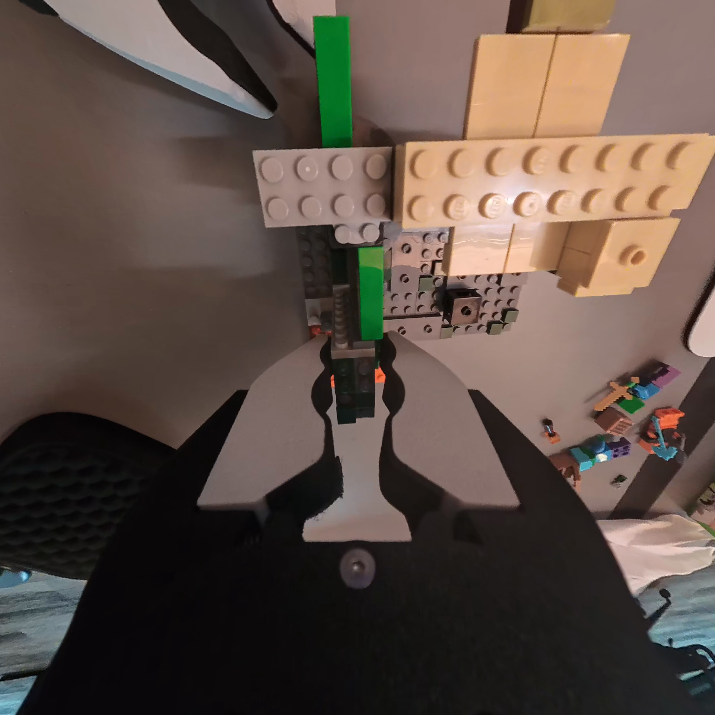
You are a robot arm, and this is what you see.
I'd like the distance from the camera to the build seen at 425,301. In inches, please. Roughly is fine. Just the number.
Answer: 7
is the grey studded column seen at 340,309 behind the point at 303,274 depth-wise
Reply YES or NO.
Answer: NO
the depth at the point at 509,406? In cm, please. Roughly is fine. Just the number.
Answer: 24
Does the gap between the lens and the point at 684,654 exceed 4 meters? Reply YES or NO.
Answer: NO
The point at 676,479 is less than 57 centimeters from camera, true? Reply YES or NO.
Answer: YES
